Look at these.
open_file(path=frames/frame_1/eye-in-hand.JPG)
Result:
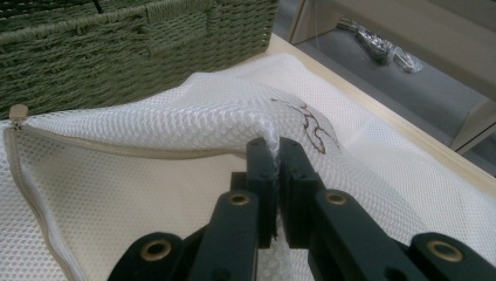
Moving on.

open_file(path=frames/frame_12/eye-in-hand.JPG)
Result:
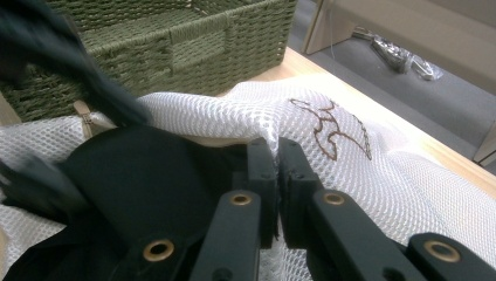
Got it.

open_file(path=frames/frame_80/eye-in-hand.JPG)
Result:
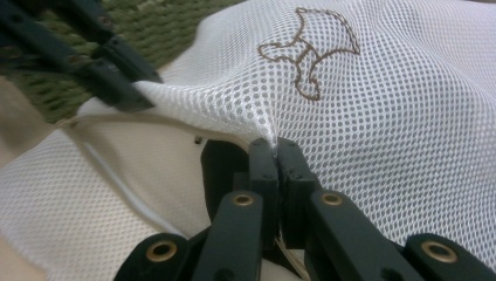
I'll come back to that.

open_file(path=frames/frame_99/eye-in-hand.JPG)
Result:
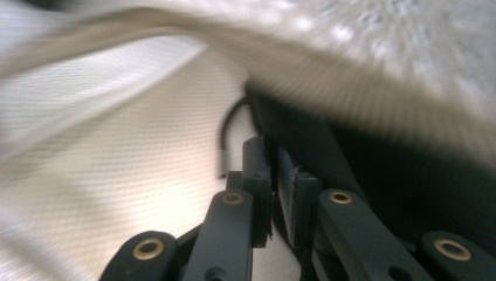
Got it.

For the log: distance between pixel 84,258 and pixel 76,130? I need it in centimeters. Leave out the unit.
8.6

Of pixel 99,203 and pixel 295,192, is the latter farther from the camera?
No

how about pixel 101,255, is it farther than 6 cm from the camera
Yes

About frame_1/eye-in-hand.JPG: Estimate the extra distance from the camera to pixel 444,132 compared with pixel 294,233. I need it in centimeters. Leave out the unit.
154.1

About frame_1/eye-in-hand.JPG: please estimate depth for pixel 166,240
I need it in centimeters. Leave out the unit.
6.0

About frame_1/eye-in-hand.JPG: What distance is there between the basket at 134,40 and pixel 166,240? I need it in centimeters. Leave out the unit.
24.4

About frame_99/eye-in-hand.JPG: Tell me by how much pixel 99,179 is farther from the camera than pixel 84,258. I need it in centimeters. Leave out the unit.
2.6

